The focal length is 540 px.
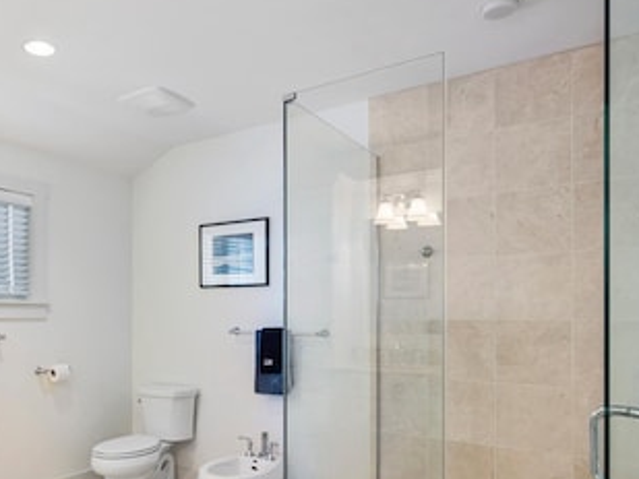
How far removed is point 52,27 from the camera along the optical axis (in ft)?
6.90

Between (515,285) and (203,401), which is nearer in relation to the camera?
(515,285)

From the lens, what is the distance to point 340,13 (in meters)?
2.26

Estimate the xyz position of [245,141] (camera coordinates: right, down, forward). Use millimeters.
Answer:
(-499, -603, 3455)

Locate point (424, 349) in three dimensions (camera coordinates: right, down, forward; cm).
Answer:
(45, 52, 260)

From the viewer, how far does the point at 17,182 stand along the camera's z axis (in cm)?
293

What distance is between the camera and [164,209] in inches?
144

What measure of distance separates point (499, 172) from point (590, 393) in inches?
41.6

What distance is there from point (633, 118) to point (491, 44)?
50.4 inches

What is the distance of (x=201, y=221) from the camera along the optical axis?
11.5ft

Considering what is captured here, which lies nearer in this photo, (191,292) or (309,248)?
(309,248)

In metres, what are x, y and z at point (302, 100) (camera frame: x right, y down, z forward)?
(-0.12, -0.65, 2.71)

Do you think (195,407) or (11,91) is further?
(195,407)

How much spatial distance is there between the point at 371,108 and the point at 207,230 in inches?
48.7

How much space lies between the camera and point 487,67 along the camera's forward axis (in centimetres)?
290

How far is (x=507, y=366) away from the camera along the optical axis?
273 centimetres

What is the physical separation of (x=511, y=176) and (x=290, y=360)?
1323mm

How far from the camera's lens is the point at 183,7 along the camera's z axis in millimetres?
2083

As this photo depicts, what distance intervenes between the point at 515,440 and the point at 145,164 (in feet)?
9.07

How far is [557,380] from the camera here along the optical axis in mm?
2639

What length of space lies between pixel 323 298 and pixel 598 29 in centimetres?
153
